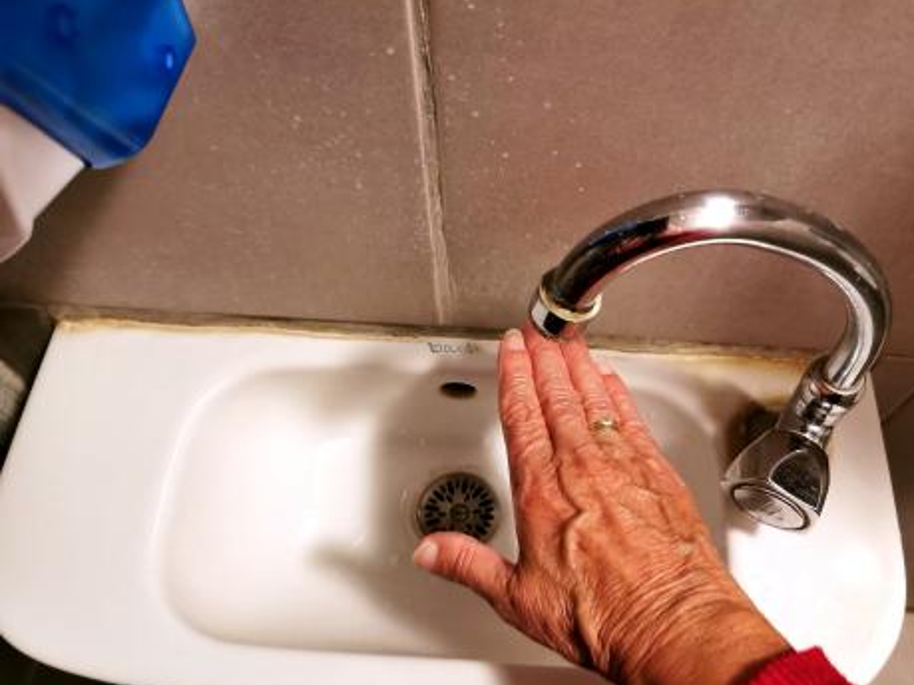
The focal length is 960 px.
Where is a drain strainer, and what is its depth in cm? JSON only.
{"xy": [458, 506], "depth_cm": 76.0}
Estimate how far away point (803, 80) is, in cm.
50.5
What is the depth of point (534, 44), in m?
0.497
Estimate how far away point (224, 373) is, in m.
0.686
